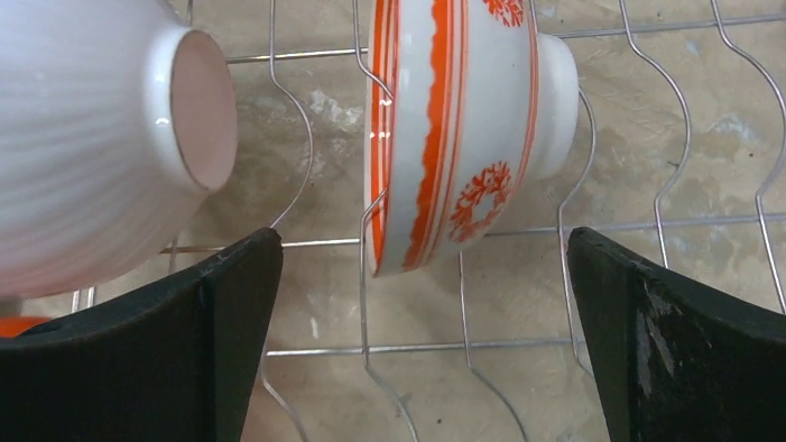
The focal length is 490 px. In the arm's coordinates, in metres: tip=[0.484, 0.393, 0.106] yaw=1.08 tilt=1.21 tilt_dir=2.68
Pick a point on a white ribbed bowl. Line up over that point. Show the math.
White ribbed bowl: at (92, 95)
Spot straight below the gripper: (424, 237)
Error right in the image ≈ -0.082 m
Error up in the image ≈ 0.030 m
Image right, in the arm's axes = (cos(yaw), sin(yaw)) = (cos(1.08), sin(1.08)) = (0.471, 0.882)
Image up, in the arm's axes = (-sin(yaw), cos(yaw)) = (-0.882, 0.471)
Move = error right × image right + error up × image up = -0.082 × (0.471, 0.882) + 0.030 × (-0.882, 0.471) = (-0.065, -0.058) m
New position = tip + move = (0.484, 0.393) + (-0.065, -0.058) = (0.419, 0.335) m
Length of the move = √((-0.065)² + (-0.058)²) = 0.087 m
Lined up already (within 0.02 m)? 0.087 ≥ 0.02, so no
